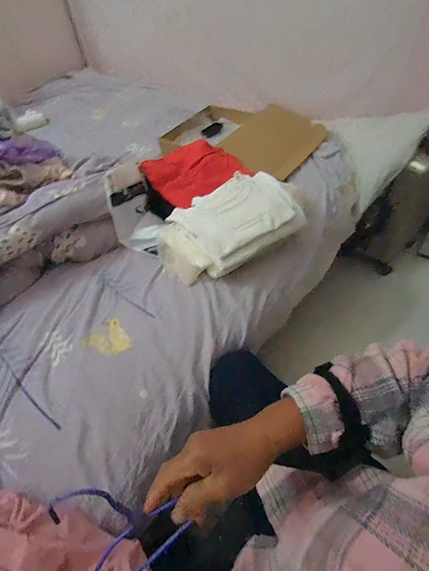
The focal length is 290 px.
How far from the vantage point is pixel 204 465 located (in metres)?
0.280

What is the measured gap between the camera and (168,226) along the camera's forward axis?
85.3 centimetres

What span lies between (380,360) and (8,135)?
1.084 meters

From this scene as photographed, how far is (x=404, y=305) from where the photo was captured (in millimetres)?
1335

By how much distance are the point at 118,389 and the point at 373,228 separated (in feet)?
3.919

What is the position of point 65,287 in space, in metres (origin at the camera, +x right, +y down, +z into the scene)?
(-0.410, 0.004, 0.794)

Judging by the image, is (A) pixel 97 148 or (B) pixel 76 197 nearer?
(B) pixel 76 197

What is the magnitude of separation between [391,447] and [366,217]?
44.84 inches

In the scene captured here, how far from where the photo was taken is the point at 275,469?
1.460 feet

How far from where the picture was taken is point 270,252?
760 mm

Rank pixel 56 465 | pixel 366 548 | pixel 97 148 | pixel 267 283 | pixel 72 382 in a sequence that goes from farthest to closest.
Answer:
pixel 97 148
pixel 267 283
pixel 72 382
pixel 56 465
pixel 366 548

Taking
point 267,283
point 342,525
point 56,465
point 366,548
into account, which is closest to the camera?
point 366,548

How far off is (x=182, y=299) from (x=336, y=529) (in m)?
0.542

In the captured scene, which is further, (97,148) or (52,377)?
(97,148)

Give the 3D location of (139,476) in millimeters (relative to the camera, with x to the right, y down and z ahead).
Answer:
(-139, 354, 533)

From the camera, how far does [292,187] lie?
81.6 cm

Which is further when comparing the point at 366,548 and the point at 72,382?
the point at 72,382

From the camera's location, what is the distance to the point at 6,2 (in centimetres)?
155.7

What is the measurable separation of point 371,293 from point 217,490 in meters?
1.320

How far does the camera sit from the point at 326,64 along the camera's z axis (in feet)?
5.243

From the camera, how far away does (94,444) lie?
0.540m

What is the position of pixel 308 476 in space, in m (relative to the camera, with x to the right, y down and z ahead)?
(0.138, 0.282, 0.424)

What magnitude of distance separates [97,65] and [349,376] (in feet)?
8.777
